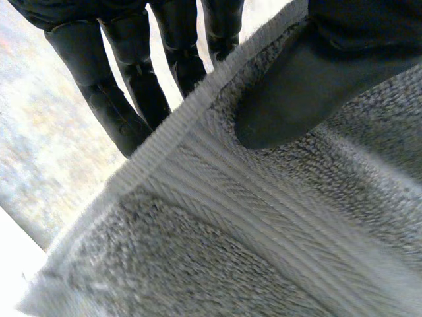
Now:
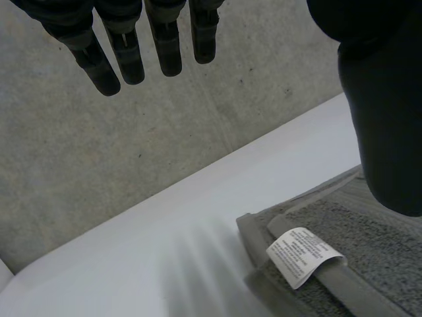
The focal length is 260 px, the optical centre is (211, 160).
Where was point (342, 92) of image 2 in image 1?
hidden
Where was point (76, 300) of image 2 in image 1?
out of view
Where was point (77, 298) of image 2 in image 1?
out of view
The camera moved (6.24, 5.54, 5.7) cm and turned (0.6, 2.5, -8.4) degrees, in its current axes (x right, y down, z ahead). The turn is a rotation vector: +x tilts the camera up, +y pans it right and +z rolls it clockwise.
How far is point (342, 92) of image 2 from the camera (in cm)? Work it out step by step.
In image 1: hidden, so can't triangulate
Estimated depth ≈ 73.4 cm
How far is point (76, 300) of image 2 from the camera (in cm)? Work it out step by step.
In image 1: out of view, so can't triangulate
Estimated depth ≈ 32.9 cm
